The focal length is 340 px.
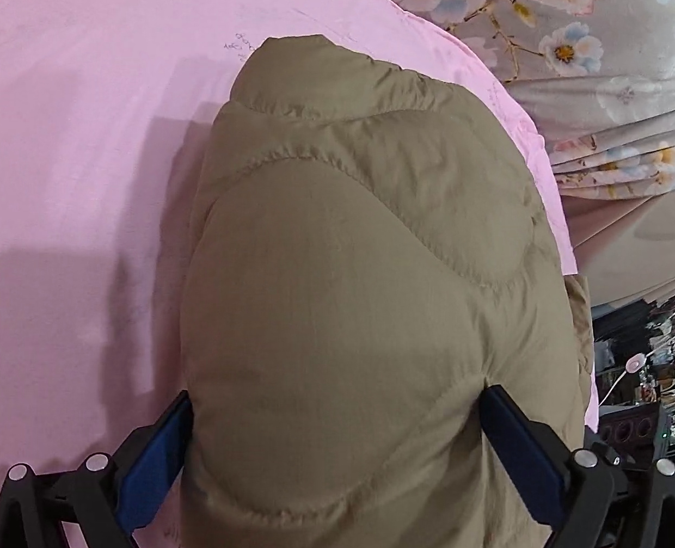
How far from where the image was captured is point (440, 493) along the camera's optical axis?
8.5 centimetres

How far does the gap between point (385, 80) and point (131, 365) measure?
15.9 cm

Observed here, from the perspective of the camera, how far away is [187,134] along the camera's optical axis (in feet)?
0.531

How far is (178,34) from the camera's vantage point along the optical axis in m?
0.180

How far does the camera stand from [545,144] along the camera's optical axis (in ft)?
2.548

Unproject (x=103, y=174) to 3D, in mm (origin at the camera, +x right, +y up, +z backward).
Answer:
(-109, 48, -124)

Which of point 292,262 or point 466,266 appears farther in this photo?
point 466,266

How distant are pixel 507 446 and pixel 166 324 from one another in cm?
13.5

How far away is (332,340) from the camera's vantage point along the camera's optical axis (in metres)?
0.082

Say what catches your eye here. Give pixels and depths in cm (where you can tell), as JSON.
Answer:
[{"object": "grey floral cloth", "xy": [611, 45]}, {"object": "pink sheet", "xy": [39, 155]}, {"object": "folded tan quilted puffer jacket", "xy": [366, 290], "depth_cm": 8.7}]

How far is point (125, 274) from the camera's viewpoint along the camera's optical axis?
0.121m

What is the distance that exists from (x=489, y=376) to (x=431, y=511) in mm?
51

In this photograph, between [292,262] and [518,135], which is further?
[518,135]

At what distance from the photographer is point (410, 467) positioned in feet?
0.275

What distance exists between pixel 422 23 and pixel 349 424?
0.716m

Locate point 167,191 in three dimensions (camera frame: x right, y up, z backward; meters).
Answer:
(-0.083, 0.041, -0.145)

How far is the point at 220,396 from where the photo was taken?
8.2cm
